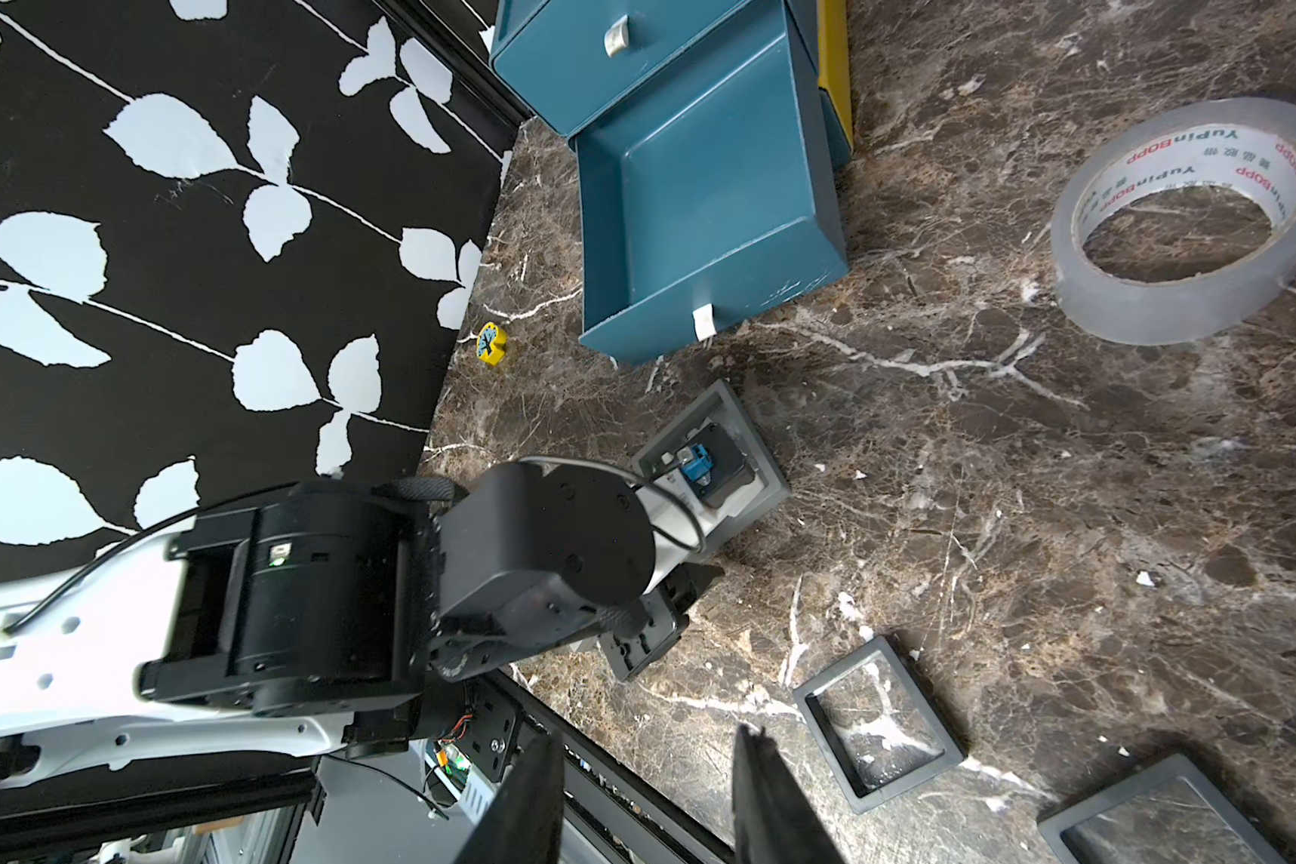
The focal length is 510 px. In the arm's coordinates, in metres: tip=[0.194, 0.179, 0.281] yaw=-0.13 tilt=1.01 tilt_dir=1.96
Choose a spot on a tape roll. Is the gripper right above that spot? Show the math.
Tape roll: pixel (1189, 309)
Where the gripper would land: (931, 700)
Error right in the image ≈ 0.144 m
Error up in the image ≈ 0.165 m
Image right, in the arm's axes = (cos(yaw), sin(yaw)) = (cos(-0.13), sin(-0.13)) = (0.992, -0.130)
Image up, in the arm's axes = (-sin(yaw), cos(yaw)) = (0.130, 0.992)
Move = error right * image right + error up * image up = 0.144 * (0.992, -0.130) + 0.165 * (0.130, 0.992) = (0.164, 0.145) m
New position = tip + move = (0.194, 0.179) + (0.164, 0.145) = (0.358, 0.324) m
Distance to move = sqrt(0.164^2 + 0.145^2) = 0.219 m
Lined up (within 0.02 m)? 0.219 >= 0.02, so no
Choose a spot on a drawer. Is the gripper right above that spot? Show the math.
Drawer: pixel (555, 64)
Where the gripper would land: (931, 700)
Error right in the image ≈ -0.133 m
Error up in the image ≈ 0.383 m
Image right, in the arm's axes = (cos(yaw), sin(yaw)) = (cos(-0.13), sin(-0.13)) = (0.992, -0.130)
Image up, in the arm's axes = (-sin(yaw), cos(yaw)) = (0.130, 0.992)
Move = error right * image right + error up * image up = -0.133 * (0.992, -0.130) + 0.383 * (0.130, 0.992) = (-0.082, 0.397) m
New position = tip + move = (0.194, 0.179) + (-0.082, 0.397) = (0.112, 0.576) m
Distance to move = sqrt((-0.082)^2 + 0.397^2) = 0.405 m
Lined up (within 0.02 m)? 0.405 >= 0.02, so no
